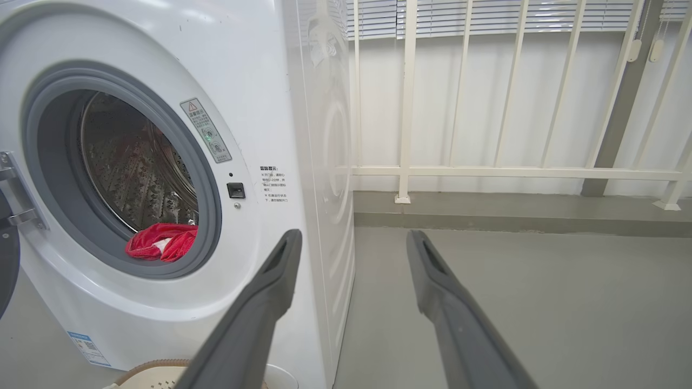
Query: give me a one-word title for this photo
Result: laundry
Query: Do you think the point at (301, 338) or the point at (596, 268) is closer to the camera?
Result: The point at (301, 338)
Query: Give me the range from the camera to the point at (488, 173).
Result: Approximately 1.201 m
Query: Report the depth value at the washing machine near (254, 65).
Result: Approximately 0.274 m
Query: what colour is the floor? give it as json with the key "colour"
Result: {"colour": "grey"}
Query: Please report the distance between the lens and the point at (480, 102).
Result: Approximately 1.170 m
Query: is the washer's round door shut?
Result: no, the door is swung open.
